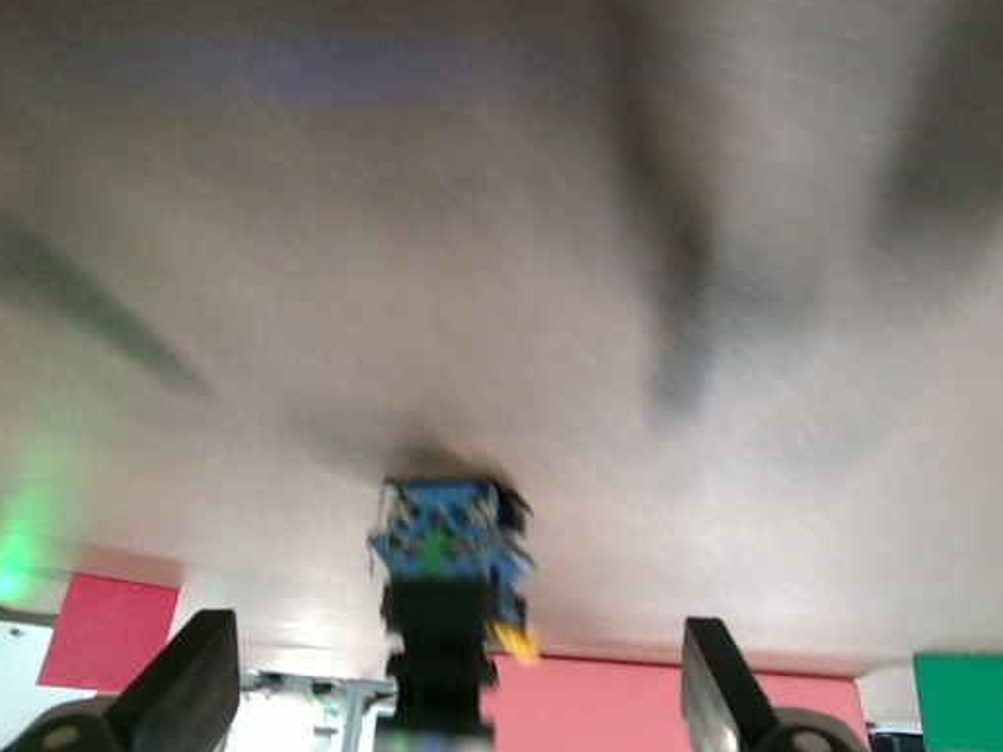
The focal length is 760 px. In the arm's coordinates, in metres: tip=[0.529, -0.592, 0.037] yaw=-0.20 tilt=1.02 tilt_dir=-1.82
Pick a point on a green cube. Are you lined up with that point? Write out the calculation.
Green cube: pixel (976, 704)
Going straight down, the gripper lands at: (477, 469)
Offset right in the picture ≈ 0.257 m
Offset up in the picture ≈ -0.265 m
Picture right, in the arm's axes = (cos(yaw), sin(yaw)) = (cos(-0.20), sin(-0.20)) = (0.980, -0.199)
Picture up, in the arm's axes = (-sin(yaw), cos(yaw)) = (0.199, 0.980)
Move = offset right × picture right + offset up × picture up = 0.257 × (0.980, -0.199) + (-0.265) × (0.199, 0.980) = (0.199, -0.311) m
New position = tip + move = (0.529, -0.592) + (0.199, -0.311) = (0.728, -0.903) m
Length of the move = √(0.199² + (-0.311)²) = 0.369 m
Lined up (within 0.02 m)? 0.369 ≥ 0.02, so no
